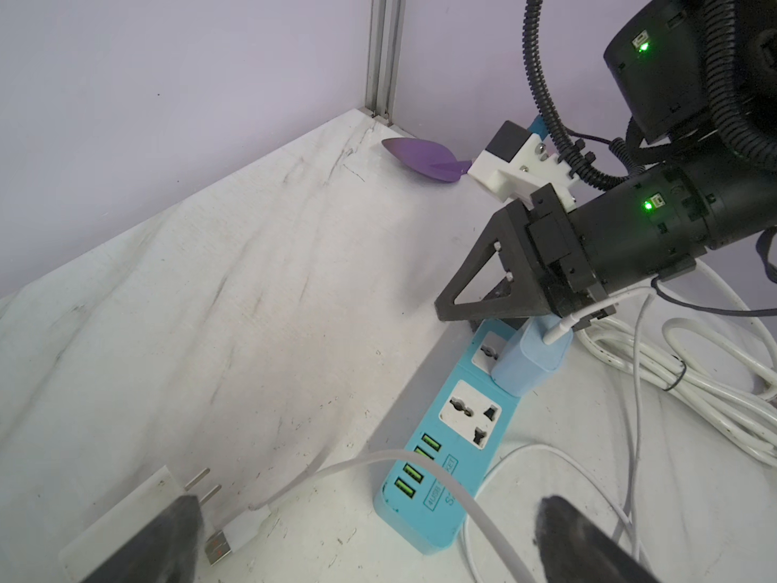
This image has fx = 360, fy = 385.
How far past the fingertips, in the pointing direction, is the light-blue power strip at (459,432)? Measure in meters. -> Roughly 0.121 meters
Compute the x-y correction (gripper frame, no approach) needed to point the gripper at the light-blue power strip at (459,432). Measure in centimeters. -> 5.6 centimeters right; 9.0 centimeters down
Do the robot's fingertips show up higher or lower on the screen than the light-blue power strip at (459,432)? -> Lower
